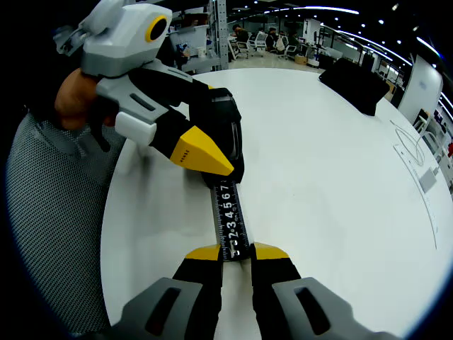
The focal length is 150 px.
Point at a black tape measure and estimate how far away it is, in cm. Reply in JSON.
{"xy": [235, 244], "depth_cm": 11.4}
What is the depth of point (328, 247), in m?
0.115
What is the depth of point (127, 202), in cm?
15.5
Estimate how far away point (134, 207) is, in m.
0.152
